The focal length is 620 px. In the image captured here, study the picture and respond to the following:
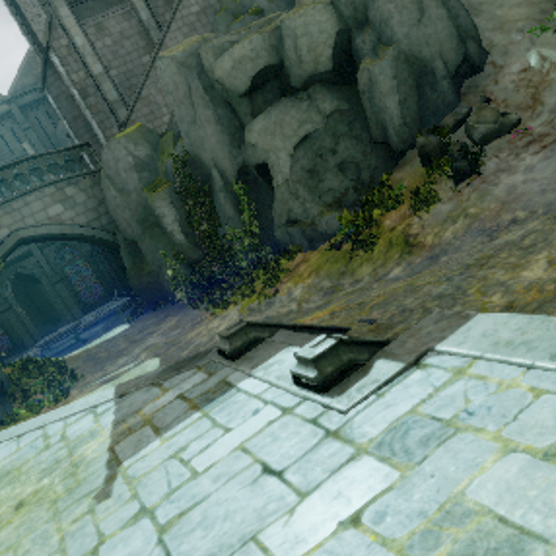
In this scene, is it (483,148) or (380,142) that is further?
(380,142)

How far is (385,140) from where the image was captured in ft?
62.9

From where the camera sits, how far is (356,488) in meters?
4.43

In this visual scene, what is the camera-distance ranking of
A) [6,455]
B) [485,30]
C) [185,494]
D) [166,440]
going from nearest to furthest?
1. [185,494]
2. [166,440]
3. [6,455]
4. [485,30]

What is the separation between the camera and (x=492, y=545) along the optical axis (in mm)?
3222

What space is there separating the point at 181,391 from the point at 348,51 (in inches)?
560

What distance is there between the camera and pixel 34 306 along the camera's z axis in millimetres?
48407

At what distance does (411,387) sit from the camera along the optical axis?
18.1 feet

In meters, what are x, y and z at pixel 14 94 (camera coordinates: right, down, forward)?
(-17.99, -12.47, 46.21)

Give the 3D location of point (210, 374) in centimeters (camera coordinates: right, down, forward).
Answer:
(-95, 145, 918)

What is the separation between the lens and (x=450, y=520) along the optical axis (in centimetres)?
360

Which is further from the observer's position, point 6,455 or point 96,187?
point 96,187

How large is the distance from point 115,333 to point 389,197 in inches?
585

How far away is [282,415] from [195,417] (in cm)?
175

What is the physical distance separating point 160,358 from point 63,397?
302 centimetres

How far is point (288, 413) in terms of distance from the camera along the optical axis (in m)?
6.38

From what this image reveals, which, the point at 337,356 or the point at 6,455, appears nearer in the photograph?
the point at 337,356

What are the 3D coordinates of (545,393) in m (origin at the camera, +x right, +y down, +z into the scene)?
(1.95, 0.85, 4.31)

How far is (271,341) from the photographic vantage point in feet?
29.7

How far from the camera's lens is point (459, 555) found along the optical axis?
3296mm

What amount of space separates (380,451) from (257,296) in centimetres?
1356

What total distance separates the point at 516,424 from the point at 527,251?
6318mm

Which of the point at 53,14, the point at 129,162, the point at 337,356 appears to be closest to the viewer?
the point at 337,356
